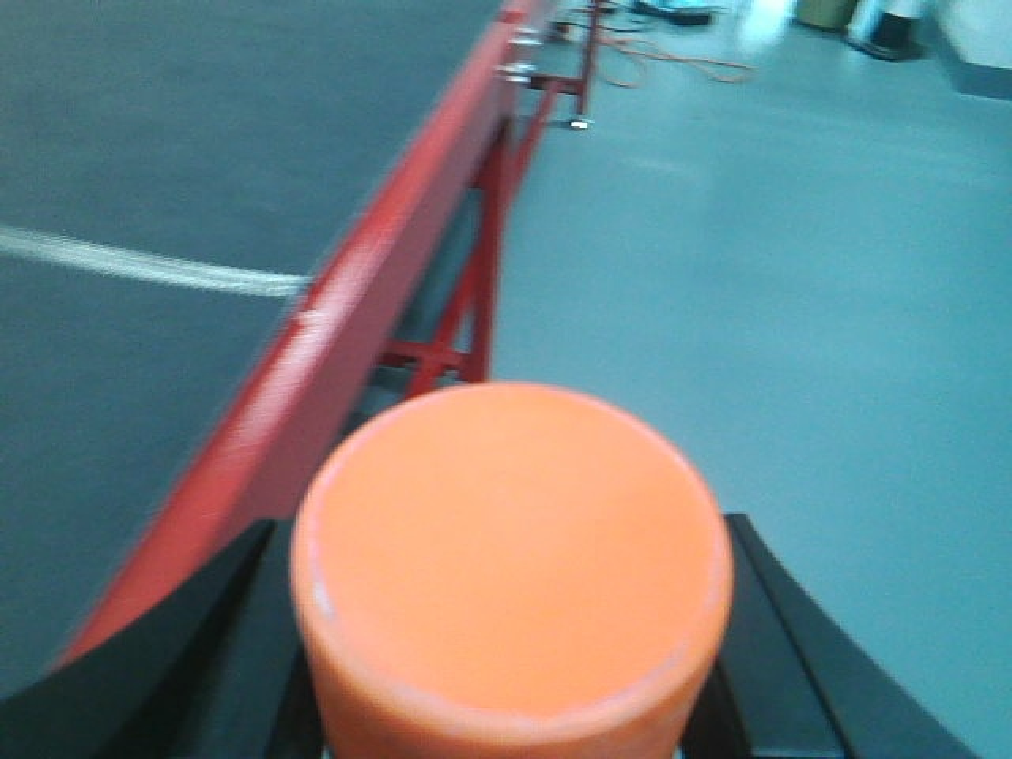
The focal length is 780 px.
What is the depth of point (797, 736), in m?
0.077
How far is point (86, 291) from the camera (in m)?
0.559
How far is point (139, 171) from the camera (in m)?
0.701
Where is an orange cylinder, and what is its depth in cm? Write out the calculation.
Position in the image: (511, 554)
Endpoints: (293, 570), (729, 570)
Size in the image = 729 - 293 = 436 px
Physical size ≈ 4.7 cm
Depth = focal length × physical size / size in the image = 780 × 4.7 / 436 = 8.4 cm
